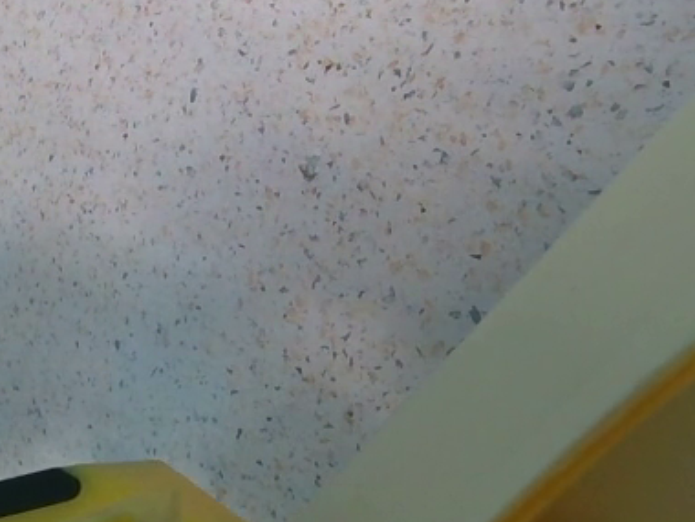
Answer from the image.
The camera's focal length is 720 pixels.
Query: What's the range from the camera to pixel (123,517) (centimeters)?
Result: 8.0 cm
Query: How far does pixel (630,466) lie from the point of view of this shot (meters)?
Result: 0.077 m
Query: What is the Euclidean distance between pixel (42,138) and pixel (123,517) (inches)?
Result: 11.1 in
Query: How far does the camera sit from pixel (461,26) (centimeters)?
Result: 20.4 cm
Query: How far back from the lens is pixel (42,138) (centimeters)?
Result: 32.1 cm
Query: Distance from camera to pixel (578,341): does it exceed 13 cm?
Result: No
